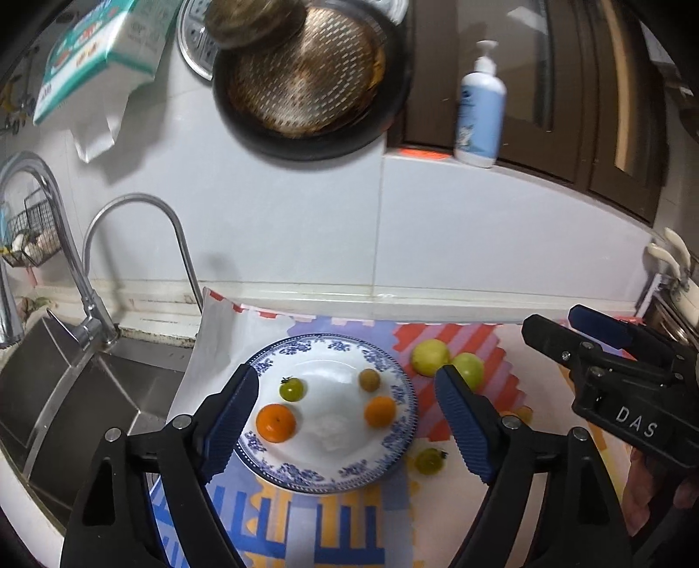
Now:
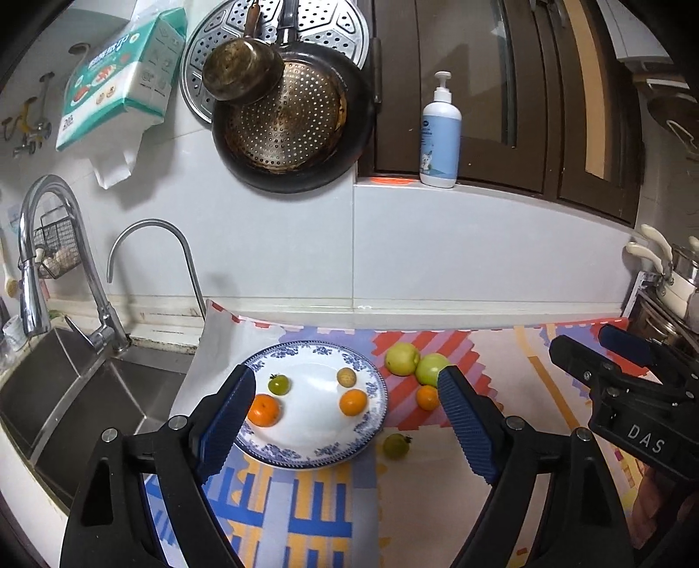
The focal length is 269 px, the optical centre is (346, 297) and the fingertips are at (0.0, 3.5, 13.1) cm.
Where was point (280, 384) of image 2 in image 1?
[294, 389]
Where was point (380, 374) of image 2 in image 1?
[406, 375]
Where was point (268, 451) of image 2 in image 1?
[285, 472]
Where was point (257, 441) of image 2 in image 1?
[272, 461]
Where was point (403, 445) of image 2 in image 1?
[437, 461]
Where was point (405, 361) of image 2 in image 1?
[436, 361]
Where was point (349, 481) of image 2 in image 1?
[379, 503]
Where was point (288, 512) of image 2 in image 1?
[313, 541]
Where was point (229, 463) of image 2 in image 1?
[239, 485]
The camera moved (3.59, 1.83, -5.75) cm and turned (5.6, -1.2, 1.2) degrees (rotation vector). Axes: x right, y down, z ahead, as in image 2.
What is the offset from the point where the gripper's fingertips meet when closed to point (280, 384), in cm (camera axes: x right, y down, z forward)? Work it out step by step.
In image 1: (294, 389)
Lens distortion: small
Corrected for the turn = (294, 389) rotated by (-5.6, 1.2, -1.2) degrees = (300, 420)
Shift in y = 420 - 384 = 36 px
Pixels from centre = 420 - 297 = 123 px
Depth = (focal length * move down - pixels from centre * move ahead) / shift = (269 * 1.83 - 123 * (-5.75)) / 36 = (492.27 - (-707.25)) / 36 = 1199.52 / 36 = 33.3 cm
Right of the camera ≈ -8.6 cm
Down from the camera ≈ 11.5 cm
From the fingertips = (right, down, depth) - fingertips = (-8.6, 11.5, 33.3) - (0.0, 3.5, 13.1) = (-8.6, 8.0, 20.2) cm
Between the fingers? no
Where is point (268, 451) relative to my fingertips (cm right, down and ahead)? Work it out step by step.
In image 1: (285, 472)
Lens distortion: too large to triangulate
Depth by eye ≈ 25.4 cm
Right of the camera ≈ -8.7 cm
Down from the camera ≈ 17.1 cm
From the fingertips = (right, down, depth) - fingertips = (-8.7, 17.1, 25.4) - (0.0, 3.5, 13.1) = (-8.7, 13.6, 12.3) cm
Between the fingers? no
